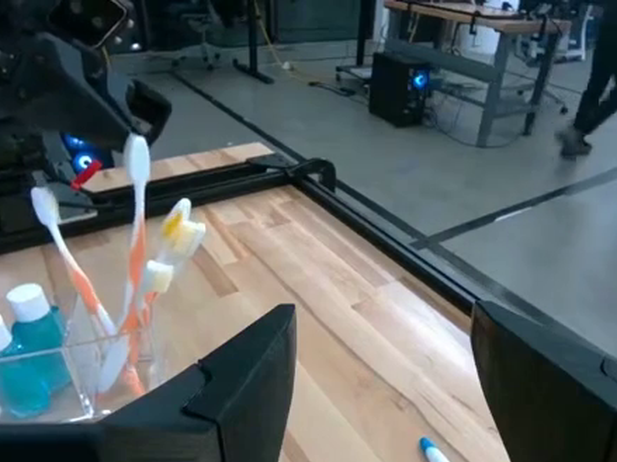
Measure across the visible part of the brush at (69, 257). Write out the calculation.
Physical span ≈ 12.7 cm
Endpoints: (36, 187), (105, 334)
Span in pixels = √((105 - 36)² + (334 - 187)²) = 162 px
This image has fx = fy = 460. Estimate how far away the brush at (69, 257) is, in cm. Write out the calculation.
Distance = focal length × physical span / span in pixels = 460 × 12.7 / 162 = 36.1 cm
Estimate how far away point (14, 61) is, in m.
0.28
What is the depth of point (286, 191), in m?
0.71
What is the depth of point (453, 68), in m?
3.38
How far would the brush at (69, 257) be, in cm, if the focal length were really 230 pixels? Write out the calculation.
Distance = focal length × physical span / span in pixels = 230 × 12.7 / 162 = 18.0 cm
